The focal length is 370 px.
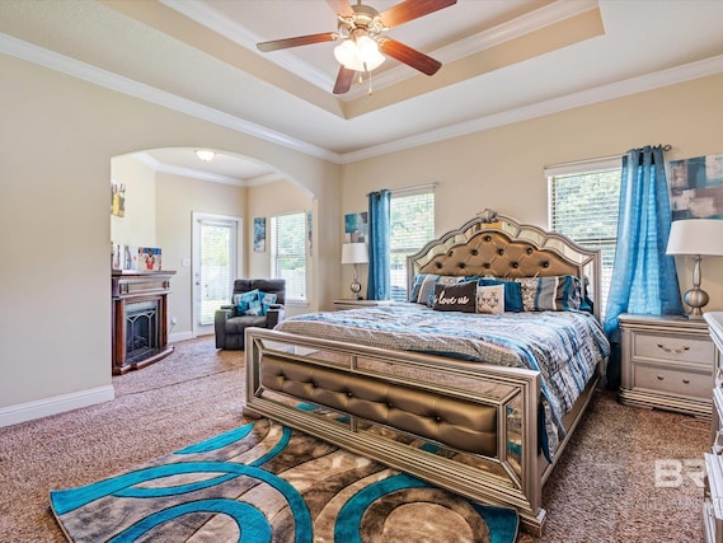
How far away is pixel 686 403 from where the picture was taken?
2591 millimetres

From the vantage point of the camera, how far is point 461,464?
1.74 metres

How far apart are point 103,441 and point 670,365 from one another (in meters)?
4.01

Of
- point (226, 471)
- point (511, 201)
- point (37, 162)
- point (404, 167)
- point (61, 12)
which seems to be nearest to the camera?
point (226, 471)

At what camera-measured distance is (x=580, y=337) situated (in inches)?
96.7

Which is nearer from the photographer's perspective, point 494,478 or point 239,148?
point 494,478

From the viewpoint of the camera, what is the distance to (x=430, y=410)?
1749mm

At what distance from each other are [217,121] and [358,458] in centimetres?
352

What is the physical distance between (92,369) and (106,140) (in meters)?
1.92

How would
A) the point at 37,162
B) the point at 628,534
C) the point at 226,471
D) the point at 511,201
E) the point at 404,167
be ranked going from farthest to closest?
the point at 404,167
the point at 511,201
the point at 37,162
the point at 226,471
the point at 628,534

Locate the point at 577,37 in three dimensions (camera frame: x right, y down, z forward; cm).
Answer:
(158, -170, 261)

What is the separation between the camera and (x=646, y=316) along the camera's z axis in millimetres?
2903

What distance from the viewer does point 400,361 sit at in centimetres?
188

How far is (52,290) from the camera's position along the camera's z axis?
9.63ft

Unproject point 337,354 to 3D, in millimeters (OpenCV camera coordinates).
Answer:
(-141, 500, 2220)

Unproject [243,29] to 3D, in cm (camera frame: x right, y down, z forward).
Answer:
(-94, -193, 296)

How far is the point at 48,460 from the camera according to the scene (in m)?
2.21

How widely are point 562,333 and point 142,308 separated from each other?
15.5 feet

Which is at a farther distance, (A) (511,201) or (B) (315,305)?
(B) (315,305)

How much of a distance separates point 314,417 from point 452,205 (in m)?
2.90

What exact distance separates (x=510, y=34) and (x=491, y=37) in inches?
5.7

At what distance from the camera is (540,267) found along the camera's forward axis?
345 cm

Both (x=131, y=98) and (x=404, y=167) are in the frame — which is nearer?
(x=131, y=98)
